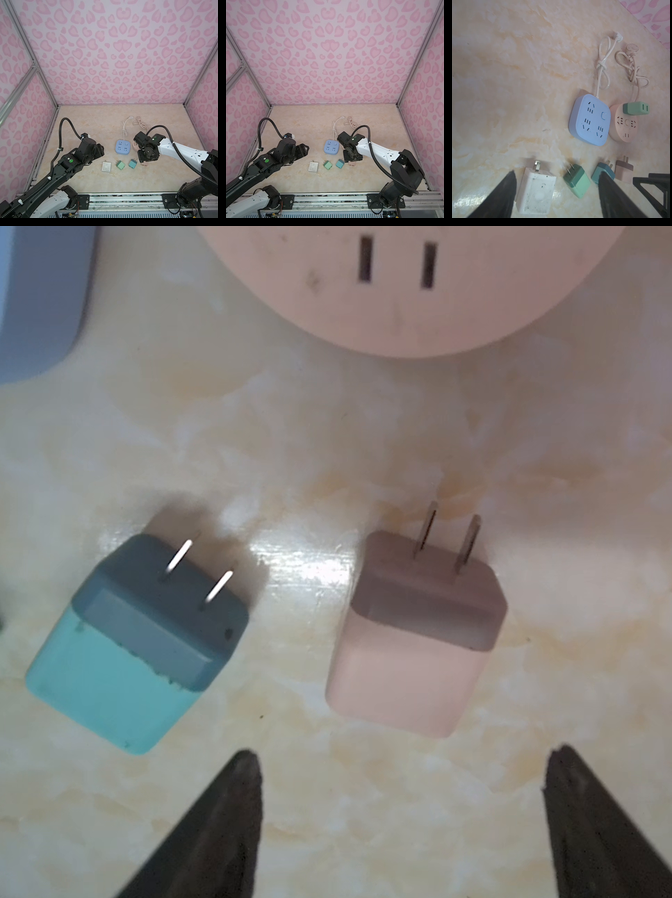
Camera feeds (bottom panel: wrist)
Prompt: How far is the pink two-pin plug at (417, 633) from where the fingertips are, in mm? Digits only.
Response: 36

